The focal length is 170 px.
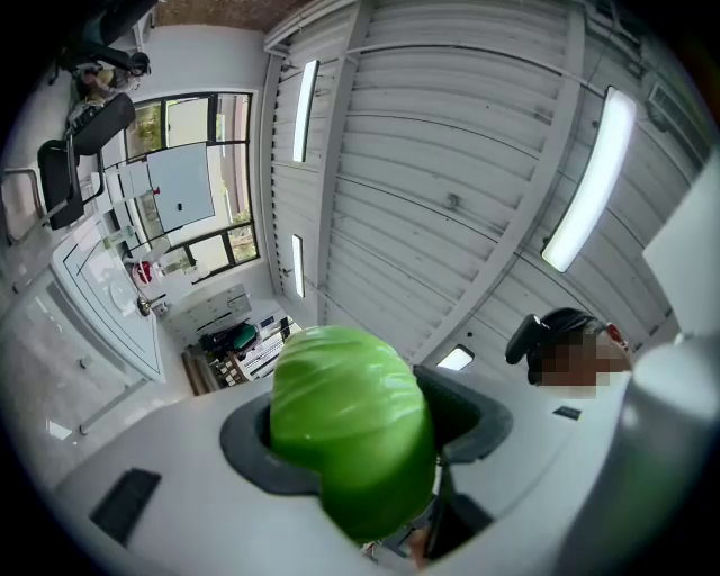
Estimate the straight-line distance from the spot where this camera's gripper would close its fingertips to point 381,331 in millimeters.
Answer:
2513

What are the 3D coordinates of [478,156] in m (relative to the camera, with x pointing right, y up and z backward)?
(0.868, 0.987, -0.934)

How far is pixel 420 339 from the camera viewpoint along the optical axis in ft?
6.94

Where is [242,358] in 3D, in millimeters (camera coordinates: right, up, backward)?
(-3580, -2089, -4232)

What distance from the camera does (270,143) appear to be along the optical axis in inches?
88.65

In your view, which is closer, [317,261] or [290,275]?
[317,261]

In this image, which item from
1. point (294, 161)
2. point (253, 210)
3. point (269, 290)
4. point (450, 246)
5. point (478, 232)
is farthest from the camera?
point (269, 290)

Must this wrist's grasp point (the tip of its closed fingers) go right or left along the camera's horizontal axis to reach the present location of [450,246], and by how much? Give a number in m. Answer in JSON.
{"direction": "right", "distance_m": 0.780}

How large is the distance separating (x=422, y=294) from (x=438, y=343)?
566 millimetres

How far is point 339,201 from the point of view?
1967 millimetres

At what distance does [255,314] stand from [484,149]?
5560 mm

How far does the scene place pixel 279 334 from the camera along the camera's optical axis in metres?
6.10

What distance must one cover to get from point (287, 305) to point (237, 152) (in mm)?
3717

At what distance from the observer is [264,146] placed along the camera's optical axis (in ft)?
7.31

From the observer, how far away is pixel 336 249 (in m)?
2.37

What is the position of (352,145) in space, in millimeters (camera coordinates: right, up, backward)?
(-108, 1532, -1504)

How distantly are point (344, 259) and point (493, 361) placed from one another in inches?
89.48

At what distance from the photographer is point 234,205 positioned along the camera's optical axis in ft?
9.10

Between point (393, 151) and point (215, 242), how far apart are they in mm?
3669

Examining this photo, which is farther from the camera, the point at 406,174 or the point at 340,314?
the point at 340,314

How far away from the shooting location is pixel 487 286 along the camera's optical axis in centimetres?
116.4

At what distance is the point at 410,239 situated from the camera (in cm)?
162.2

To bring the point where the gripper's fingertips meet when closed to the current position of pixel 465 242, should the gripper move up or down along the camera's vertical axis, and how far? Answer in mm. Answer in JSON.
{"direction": "up", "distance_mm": 448}

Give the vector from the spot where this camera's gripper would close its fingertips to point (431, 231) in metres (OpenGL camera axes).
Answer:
(0.623, 0.580, -1.346)

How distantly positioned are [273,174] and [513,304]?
3.99 m

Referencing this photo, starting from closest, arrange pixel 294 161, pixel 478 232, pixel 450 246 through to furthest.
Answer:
pixel 478 232, pixel 450 246, pixel 294 161

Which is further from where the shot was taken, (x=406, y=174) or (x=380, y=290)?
(x=380, y=290)
